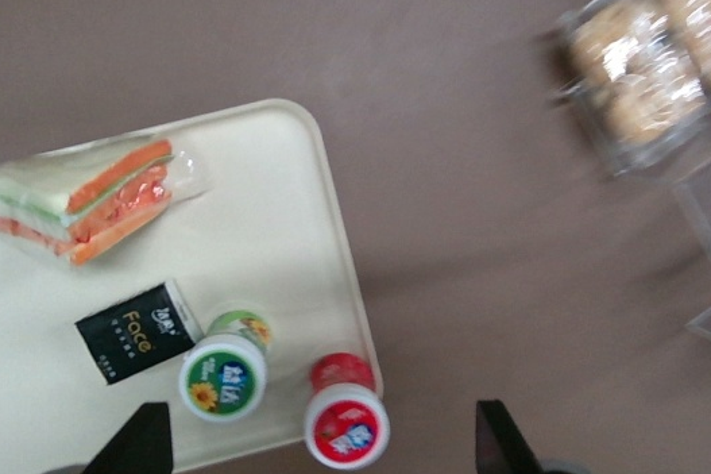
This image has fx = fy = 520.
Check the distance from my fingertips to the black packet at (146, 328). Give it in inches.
Estimated at 10.6 inches.

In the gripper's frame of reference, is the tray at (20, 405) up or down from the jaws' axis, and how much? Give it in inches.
You'd move 4.7 inches down.

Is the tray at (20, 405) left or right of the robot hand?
Easy: left.

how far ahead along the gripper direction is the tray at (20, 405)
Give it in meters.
The tray at (20, 405): 0.239 meters.

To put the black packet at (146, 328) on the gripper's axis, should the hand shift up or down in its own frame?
Shift down.

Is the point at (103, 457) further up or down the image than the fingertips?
The point at (103, 457) is further down in the image.

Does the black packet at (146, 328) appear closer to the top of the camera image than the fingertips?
Yes.

